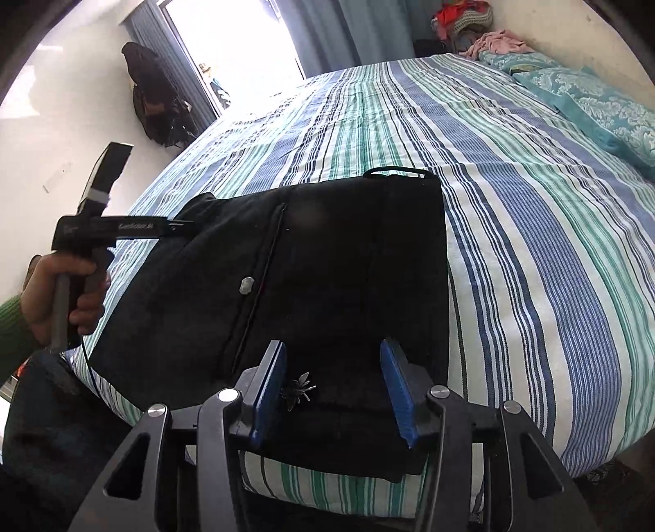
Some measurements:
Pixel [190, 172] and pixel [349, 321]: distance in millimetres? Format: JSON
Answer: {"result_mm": 729}
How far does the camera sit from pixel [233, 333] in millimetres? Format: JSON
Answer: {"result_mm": 136}
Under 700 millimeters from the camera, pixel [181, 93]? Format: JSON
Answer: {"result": false}
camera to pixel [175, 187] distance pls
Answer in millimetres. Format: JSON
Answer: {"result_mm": 568}
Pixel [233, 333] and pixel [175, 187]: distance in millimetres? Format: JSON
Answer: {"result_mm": 644}
